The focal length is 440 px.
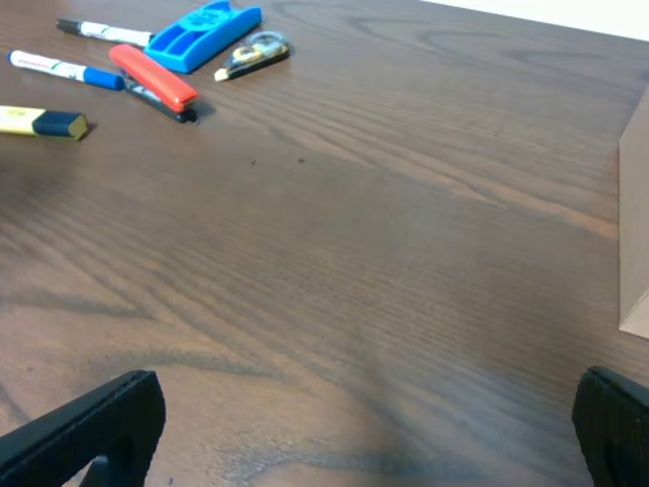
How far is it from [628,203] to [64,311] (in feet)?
1.195

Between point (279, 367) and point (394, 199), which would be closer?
point (279, 367)

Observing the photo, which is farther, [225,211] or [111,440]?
[225,211]

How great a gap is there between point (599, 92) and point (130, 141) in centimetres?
43.4

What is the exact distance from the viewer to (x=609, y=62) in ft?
1.437

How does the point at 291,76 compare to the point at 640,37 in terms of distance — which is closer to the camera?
the point at 291,76

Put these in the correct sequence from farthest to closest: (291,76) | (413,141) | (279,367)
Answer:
(291,76) > (413,141) > (279,367)

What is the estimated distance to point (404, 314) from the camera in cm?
25.3

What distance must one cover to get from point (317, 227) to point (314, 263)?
0.101 feet

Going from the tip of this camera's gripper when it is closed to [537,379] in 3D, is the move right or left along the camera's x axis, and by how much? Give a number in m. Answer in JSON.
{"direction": "right", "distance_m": 0.103}

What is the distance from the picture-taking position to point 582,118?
37.5 cm

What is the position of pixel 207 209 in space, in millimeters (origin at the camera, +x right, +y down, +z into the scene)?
(-82, -25, 321)

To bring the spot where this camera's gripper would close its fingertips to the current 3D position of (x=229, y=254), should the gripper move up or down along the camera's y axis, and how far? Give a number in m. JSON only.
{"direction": "up", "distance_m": 0.027}

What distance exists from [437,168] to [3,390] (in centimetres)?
30.3

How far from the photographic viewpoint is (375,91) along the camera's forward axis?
418 millimetres

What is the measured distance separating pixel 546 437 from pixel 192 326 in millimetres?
195

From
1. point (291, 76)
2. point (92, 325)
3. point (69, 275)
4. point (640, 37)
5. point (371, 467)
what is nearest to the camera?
point (371, 467)

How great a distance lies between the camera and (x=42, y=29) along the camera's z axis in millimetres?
541

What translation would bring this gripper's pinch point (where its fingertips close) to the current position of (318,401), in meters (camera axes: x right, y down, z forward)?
(-0.011, 0.045, 0.128)

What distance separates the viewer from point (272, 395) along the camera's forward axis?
22.6 centimetres

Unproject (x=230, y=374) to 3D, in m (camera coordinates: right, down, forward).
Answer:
(-0.049, 0.069, 0.236)

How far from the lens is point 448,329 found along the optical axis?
24.5 cm

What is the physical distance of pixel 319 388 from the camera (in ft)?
0.745

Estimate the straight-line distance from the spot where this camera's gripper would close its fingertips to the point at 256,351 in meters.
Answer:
0.158

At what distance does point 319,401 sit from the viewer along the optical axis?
0.731ft

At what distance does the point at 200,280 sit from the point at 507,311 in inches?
7.35

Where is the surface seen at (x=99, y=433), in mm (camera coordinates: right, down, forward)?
(-40, 34, 82)
